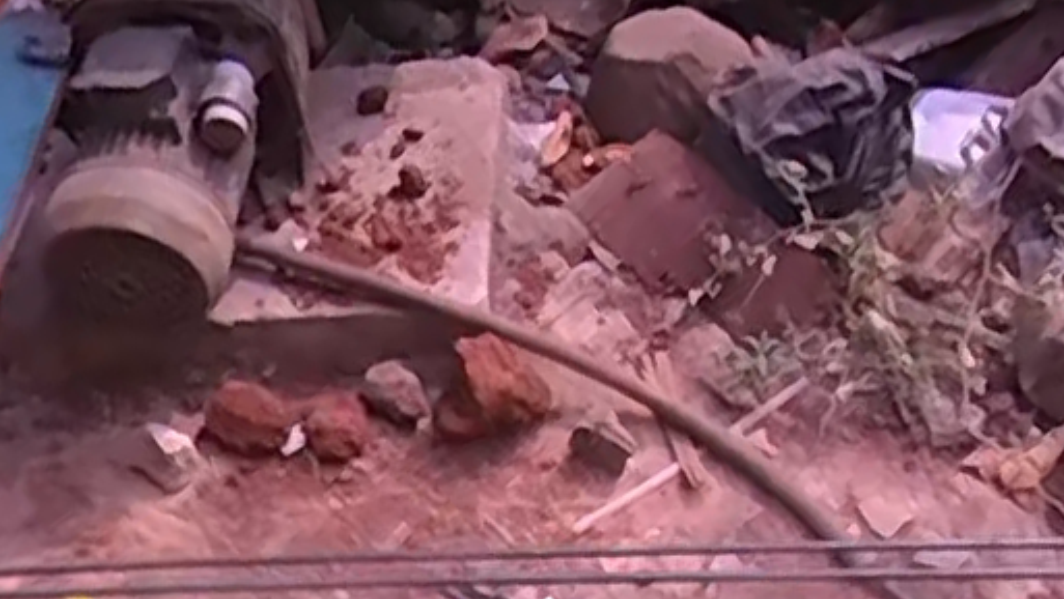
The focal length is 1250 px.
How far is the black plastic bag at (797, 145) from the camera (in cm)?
113.9
